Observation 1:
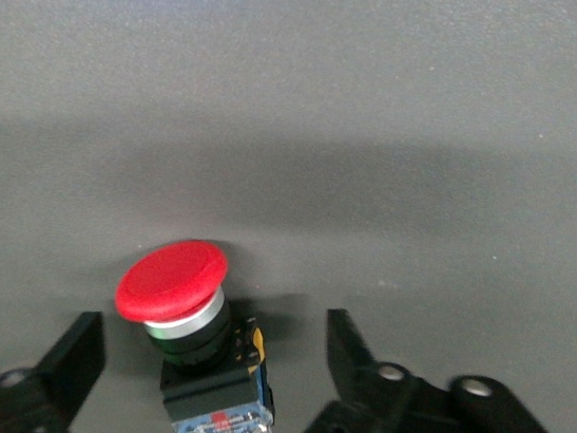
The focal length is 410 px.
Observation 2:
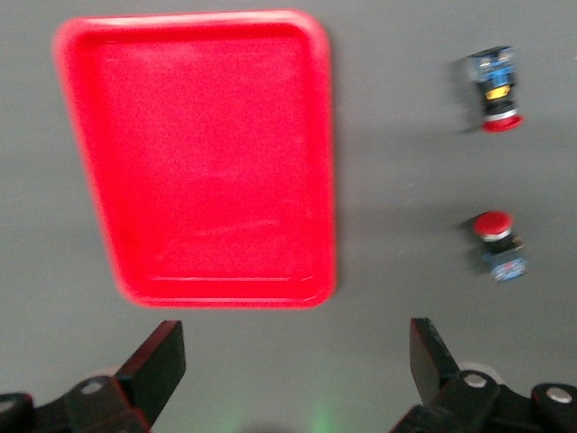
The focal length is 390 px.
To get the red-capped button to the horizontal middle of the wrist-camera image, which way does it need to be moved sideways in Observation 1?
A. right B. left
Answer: A
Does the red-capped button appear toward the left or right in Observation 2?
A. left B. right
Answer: B
